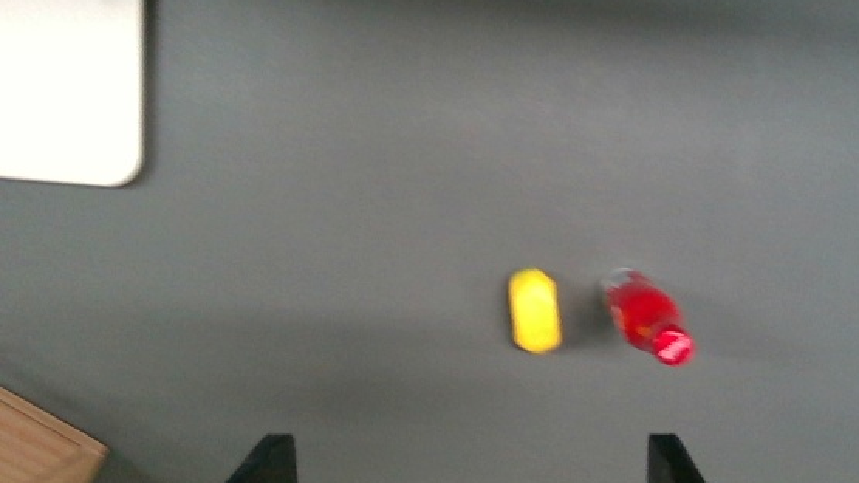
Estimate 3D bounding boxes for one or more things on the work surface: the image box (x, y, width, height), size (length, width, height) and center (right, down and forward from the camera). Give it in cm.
- red bottle: [602, 268, 93, 99]; [4.2, 4.1, 18.5]; [17.4, 5.3, 49.0] cm
- yellow block: [508, 268, 54, 85]; [7.8, 4.5, 4.8]; [10.0, 6.3, 56.9] cm

